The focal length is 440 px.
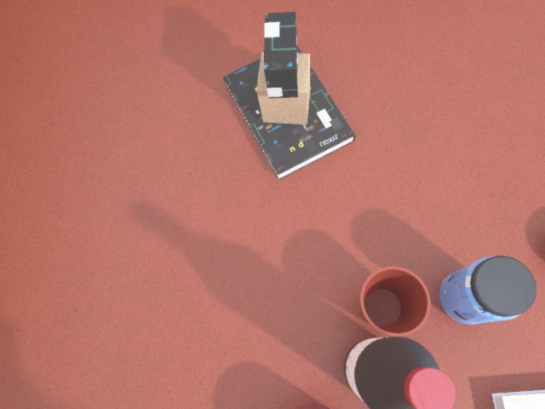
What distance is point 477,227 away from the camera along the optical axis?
630 millimetres

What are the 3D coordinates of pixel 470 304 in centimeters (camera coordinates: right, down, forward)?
(22.3, 11.3, 50.0)

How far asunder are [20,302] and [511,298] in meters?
0.652

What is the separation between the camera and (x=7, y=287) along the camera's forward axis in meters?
0.660

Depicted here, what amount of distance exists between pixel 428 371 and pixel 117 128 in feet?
1.986

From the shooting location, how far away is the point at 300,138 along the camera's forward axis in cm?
67.1

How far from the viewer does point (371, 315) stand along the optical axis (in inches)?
23.69

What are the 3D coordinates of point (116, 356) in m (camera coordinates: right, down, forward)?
(-0.217, 0.211, 0.617)

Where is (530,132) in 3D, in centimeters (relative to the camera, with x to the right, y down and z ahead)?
(38.8, -10.8, 66.6)

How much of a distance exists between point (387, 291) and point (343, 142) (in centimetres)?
22.9

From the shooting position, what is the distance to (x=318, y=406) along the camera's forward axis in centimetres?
55.2

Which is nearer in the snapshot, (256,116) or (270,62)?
(270,62)

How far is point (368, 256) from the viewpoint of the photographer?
0.630 m

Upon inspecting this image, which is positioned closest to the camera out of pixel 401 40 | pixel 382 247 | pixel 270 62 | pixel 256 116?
pixel 270 62

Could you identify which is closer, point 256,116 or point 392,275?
point 392,275

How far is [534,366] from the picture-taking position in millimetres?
570

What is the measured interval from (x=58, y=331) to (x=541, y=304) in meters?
0.668

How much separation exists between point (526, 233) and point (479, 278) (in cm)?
19.6

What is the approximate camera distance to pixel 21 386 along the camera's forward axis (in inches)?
24.23

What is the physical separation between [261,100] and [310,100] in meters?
0.103

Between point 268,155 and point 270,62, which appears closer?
point 270,62

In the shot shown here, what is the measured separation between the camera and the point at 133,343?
620 mm

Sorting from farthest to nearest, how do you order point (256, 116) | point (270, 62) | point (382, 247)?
point (256, 116) → point (382, 247) → point (270, 62)
